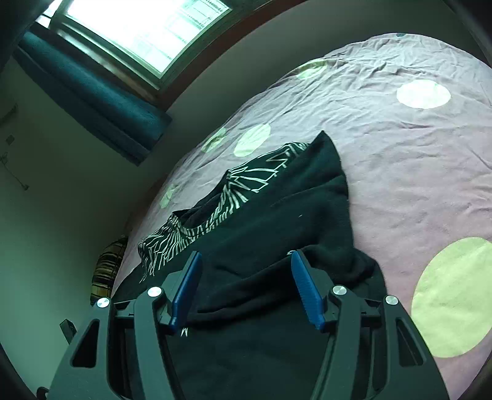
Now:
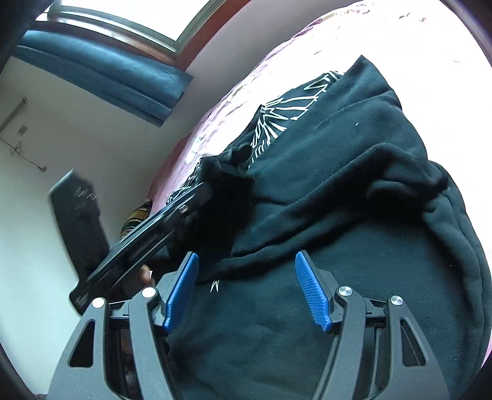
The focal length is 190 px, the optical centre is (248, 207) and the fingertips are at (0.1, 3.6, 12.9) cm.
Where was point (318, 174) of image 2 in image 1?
[264, 257]
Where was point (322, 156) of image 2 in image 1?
[269, 240]
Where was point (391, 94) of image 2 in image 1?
[338, 180]
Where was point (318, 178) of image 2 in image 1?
[264, 260]
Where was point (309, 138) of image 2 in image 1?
[262, 218]
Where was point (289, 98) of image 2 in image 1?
[253, 167]
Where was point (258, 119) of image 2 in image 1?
[224, 185]
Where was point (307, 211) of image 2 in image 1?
[252, 287]
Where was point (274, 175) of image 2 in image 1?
[231, 248]
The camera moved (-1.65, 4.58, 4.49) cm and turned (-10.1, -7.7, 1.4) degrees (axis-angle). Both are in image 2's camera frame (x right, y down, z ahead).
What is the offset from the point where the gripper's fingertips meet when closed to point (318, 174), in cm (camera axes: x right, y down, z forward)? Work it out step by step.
In image 1: (264, 257)
Lens distortion: too large to triangulate
Estimated depth ≈ 15.8 cm
Right of the camera ≈ 6.2 cm
Down from the camera ≈ -2.9 cm
From the fingertips = (right, down, depth) - fingertips = (6.2, -2.9, 15.8) - (0.1, 3.6, 12.9) = (6.1, -6.5, 2.9) cm
Would closing now pinch that exact spot? no
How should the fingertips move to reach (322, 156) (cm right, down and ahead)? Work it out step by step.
In image 1: (269, 240)
Lens distortion: too large to triangulate
Estimated depth ≈ 16.0 cm
Right of the camera ≈ 6.7 cm
Down from the camera ≈ -4.7 cm
From the fingertips = (right, down, depth) - fingertips = (6.7, -4.7, 16.0) - (0.1, 3.6, 12.9) = (6.6, -8.3, 3.1) cm
Would closing now pinch that exact spot? no
